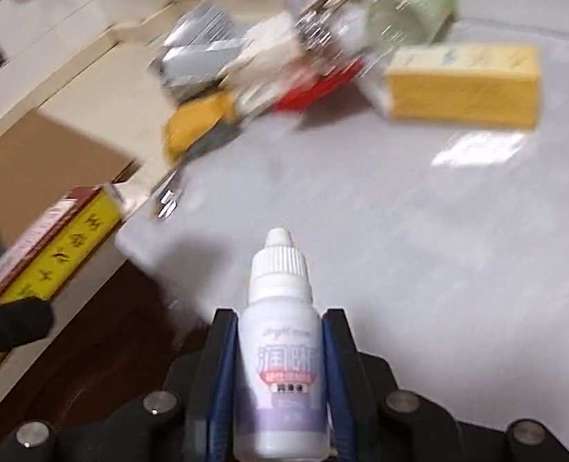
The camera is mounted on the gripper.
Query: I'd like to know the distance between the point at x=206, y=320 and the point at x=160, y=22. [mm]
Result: 651 millimetres
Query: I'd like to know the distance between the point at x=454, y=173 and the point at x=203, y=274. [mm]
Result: 184 millimetres
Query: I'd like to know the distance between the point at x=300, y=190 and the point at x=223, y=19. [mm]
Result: 281 millimetres
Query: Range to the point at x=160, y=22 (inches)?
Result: 27.7 inches
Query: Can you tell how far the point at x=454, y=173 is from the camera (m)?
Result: 0.268 metres
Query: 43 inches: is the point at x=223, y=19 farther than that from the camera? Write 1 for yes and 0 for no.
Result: 0
